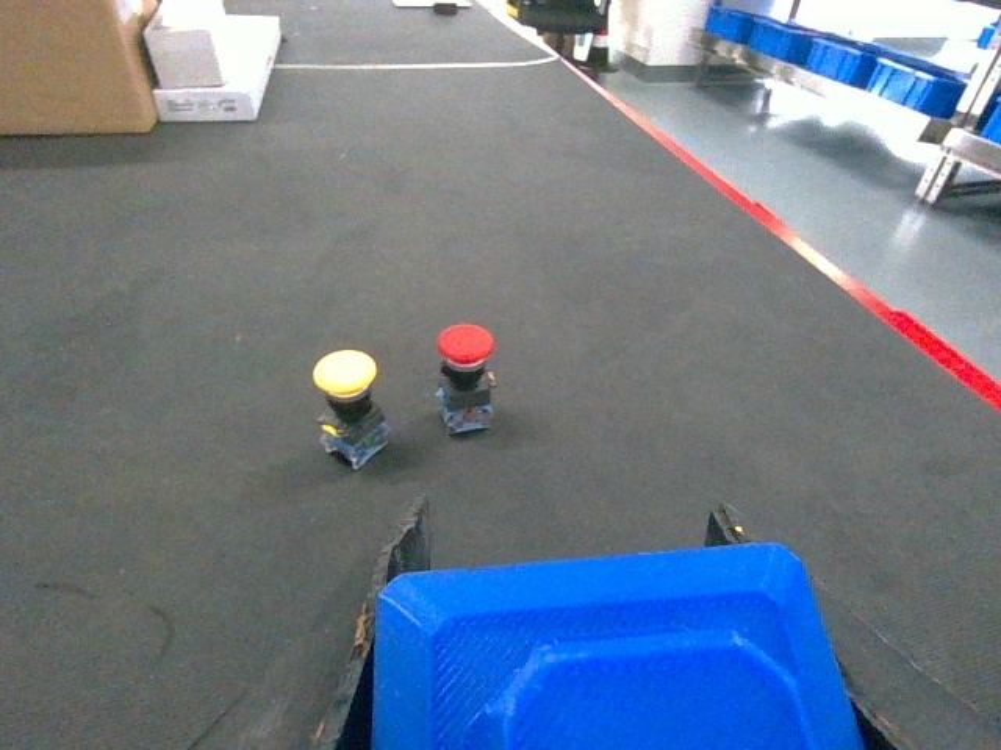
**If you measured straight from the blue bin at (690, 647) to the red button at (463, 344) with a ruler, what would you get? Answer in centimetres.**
37.9 cm

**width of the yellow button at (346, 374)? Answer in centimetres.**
3.9 cm

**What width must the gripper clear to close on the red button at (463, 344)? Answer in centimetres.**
3.7 cm

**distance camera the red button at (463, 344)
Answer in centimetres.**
43.2 cm

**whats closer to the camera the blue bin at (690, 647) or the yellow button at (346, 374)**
the blue bin

